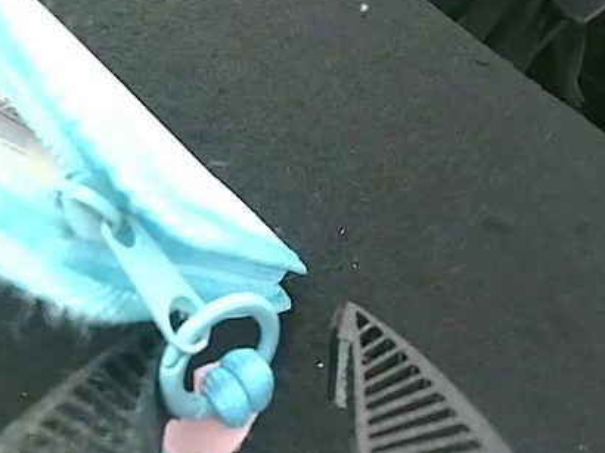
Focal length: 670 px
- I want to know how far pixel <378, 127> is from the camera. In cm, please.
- Looks like 36.6 centimetres.
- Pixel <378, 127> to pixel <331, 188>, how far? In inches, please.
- 2.2 inches
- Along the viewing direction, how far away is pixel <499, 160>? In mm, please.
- 381 millimetres, roughly.
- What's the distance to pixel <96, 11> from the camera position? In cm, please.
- About 34.8 centimetres.
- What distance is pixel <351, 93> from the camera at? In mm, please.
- Looks like 374 millimetres.
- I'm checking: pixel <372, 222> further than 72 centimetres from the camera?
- Nope
